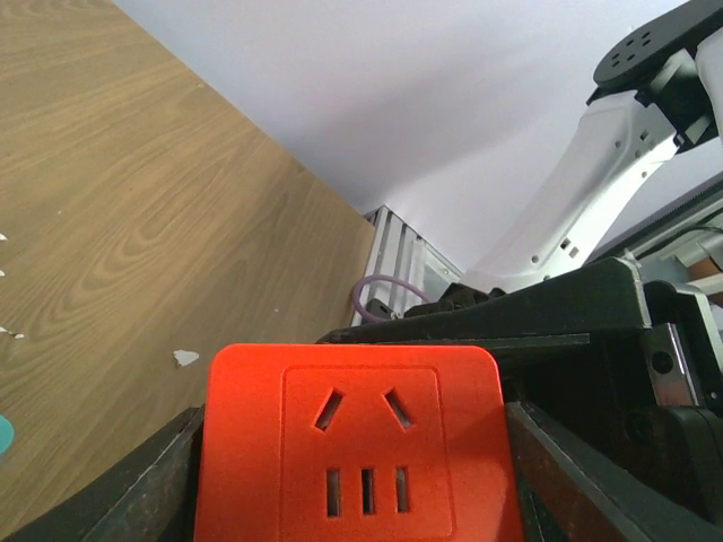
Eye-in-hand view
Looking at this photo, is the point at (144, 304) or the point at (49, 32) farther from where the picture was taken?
The point at (49, 32) is deeper.

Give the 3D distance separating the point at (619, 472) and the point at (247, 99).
Somewhere around 59.8 centimetres.

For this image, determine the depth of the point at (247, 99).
57.3 centimetres or so.

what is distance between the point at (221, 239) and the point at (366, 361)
About 33.6 centimetres, straight-line.

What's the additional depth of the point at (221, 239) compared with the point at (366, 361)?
Around 30.8 centimetres, I think.

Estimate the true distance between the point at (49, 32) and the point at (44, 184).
They're about 18.7 centimetres apart.

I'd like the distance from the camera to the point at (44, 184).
The point at (44, 184) sits about 30.8 centimetres away.

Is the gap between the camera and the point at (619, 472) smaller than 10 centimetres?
yes

